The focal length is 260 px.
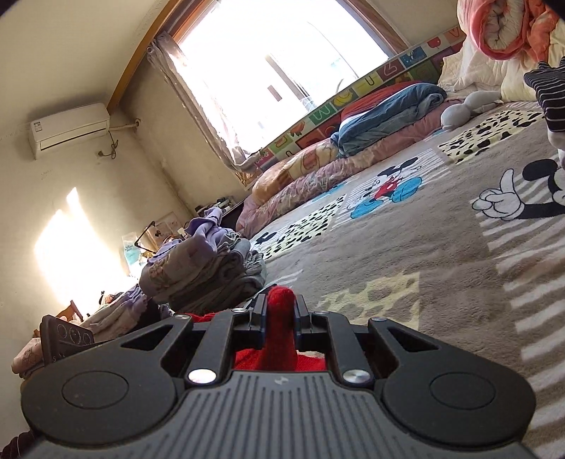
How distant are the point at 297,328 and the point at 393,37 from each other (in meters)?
1.70

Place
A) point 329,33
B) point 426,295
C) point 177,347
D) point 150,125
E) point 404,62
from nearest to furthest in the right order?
point 177,347
point 426,295
point 404,62
point 329,33
point 150,125

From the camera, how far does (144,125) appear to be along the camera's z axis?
2.19 meters

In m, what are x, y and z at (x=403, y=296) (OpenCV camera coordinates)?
(0.122, 0.057, 0.234)

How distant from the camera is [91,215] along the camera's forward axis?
1.70 m

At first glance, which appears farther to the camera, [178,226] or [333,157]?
[178,226]

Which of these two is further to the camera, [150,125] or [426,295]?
[150,125]

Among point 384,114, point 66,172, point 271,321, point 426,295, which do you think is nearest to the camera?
point 271,321

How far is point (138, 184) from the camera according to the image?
2132mm

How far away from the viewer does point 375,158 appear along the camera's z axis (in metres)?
1.01

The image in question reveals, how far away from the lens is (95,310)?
4.816 feet

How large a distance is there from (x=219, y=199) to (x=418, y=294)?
2077 millimetres

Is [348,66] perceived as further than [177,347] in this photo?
Yes

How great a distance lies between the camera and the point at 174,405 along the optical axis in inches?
1.80

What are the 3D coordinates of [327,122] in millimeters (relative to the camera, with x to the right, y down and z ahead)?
(295, -706, 1485)

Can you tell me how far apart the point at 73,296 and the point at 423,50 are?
2701 mm

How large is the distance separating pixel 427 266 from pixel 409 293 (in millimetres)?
42

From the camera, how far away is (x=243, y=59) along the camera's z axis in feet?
5.17

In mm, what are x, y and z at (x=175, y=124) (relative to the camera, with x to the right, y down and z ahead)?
(-911, -994, 2025)

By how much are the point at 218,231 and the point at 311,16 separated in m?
1.66

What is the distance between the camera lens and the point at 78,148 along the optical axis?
1737 millimetres

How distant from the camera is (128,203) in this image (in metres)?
1.99

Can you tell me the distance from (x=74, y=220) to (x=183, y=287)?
172.0 cm
